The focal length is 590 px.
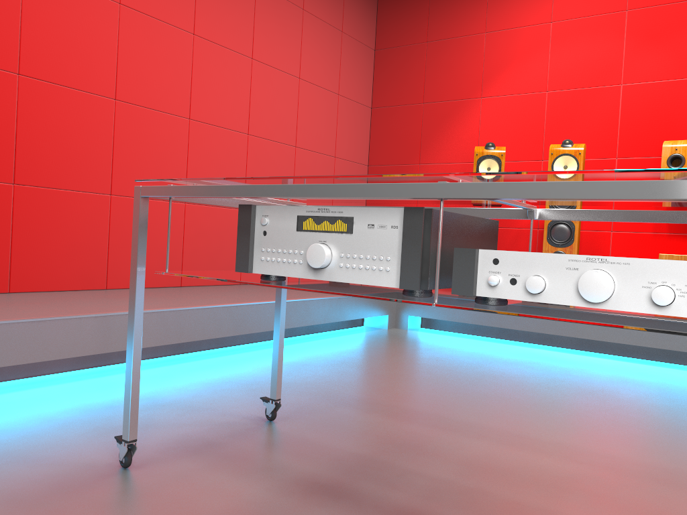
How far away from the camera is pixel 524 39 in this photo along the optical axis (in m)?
4.42

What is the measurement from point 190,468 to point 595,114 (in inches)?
147

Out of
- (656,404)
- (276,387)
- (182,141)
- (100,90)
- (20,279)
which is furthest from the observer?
(182,141)

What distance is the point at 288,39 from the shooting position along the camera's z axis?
13.9 ft

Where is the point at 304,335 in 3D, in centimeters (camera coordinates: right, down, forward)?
(-23, 47, 357)

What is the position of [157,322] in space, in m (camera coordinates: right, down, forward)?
(-0.77, 0.27, 2.45)

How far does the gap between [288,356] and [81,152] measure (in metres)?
1.46

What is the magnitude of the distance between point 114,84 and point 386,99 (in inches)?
101

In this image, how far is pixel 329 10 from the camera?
4.59 metres

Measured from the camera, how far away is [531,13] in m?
4.39

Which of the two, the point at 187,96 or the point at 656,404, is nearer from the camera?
the point at 656,404

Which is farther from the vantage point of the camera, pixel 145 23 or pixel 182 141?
pixel 182 141

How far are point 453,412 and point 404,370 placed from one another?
658 mm

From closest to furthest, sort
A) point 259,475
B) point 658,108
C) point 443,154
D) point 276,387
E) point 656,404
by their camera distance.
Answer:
point 259,475
point 276,387
point 656,404
point 658,108
point 443,154

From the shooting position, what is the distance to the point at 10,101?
269cm

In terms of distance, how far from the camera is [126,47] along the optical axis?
3156mm

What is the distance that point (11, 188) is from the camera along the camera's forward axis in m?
2.71

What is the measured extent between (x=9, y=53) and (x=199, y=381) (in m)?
1.72

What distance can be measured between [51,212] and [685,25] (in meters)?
3.95

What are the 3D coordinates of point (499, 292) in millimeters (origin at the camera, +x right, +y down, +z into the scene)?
(247, 56, 941)

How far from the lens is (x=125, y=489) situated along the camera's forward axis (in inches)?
51.6

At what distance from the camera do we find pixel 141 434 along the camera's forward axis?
5.49 ft
